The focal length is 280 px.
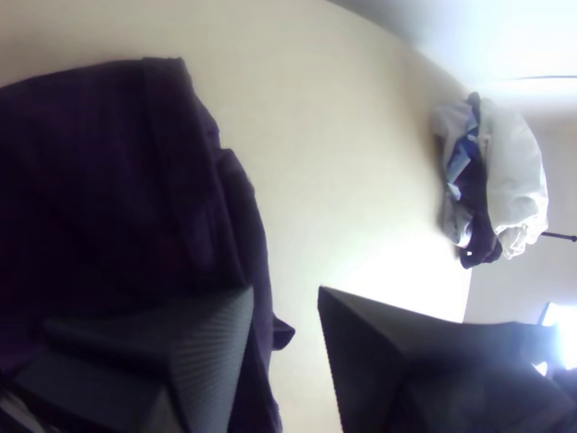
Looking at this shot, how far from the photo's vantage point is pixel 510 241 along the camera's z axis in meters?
0.386

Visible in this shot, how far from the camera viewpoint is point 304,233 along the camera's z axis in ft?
0.872

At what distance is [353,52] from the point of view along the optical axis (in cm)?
28.7

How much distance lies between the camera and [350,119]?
0.289m

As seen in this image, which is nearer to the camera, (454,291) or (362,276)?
(362,276)

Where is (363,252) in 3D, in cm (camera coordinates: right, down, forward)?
(8.8, 4.2, 31.7)

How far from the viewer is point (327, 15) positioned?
0.858ft

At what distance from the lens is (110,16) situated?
143mm

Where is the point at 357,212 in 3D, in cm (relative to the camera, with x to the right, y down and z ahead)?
(7.7, -0.5, 30.4)

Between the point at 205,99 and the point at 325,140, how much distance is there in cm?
12.7

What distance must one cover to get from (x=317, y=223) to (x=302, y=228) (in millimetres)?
19

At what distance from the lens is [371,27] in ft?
1.000

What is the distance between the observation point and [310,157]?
262 millimetres

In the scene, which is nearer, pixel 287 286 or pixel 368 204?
pixel 287 286

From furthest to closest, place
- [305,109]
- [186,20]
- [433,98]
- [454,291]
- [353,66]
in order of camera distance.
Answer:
[454,291]
[433,98]
[353,66]
[305,109]
[186,20]

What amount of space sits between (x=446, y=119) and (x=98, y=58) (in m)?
0.453

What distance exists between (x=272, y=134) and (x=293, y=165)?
0.117ft

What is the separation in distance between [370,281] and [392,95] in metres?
0.248

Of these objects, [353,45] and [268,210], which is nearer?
[268,210]

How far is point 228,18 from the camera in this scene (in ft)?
0.658

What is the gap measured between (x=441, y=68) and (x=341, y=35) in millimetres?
286

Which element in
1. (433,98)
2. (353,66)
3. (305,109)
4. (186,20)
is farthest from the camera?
(433,98)

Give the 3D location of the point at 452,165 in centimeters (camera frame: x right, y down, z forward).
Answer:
(26.3, -8.3, 38.3)
